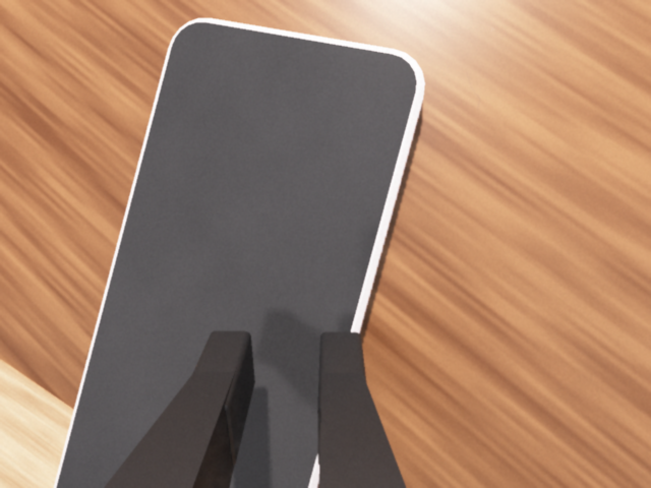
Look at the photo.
Question: How far does the surface at (83,228) sit from the phone near (246,237)? Answer in a sentence.
Answer: The direct distance between the phone near (246,237) and the surface at (83,228) works out to 2.4 in.

Question: How far does the surface at (360,182) sit from the surface at (297,51)? Answer in a sentence.
Answer: The direct distance between the surface at (297,51) and the surface at (360,182) works out to 1.6 in.

Question: How far does the surface at (459,109) sit from the surface at (236,293)? Answer in a sentence.
Answer: The direct distance between the surface at (236,293) and the surface at (459,109) works out to 3.2 in.

Question: How far does the surface at (574,228) sit from the surface at (253,151)? Answer in a sentence.
Answer: The direct distance between the surface at (253,151) and the surface at (574,228) works out to 3.5 in.

Question: What is the depth separation between the phone near (246,237) and the surface at (83,228), the farther of the two? Answer in a sentence.
Answer: From the camera, the surface at (83,228) is more distant than the phone near (246,237) by 0.8 in.

